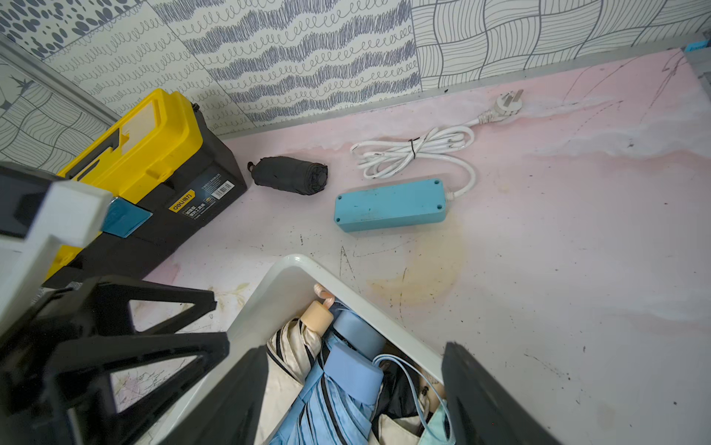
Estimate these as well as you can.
[INFO] the teal power strip at x=413, y=203 - width (m): 0.056
[INFO] which farther the teal power strip at x=413, y=203 or the white storage box at x=282, y=297: teal power strip
[INFO] straight-line distance the teal power strip at x=413, y=203 to the white storage box at x=282, y=297 (m): 0.200
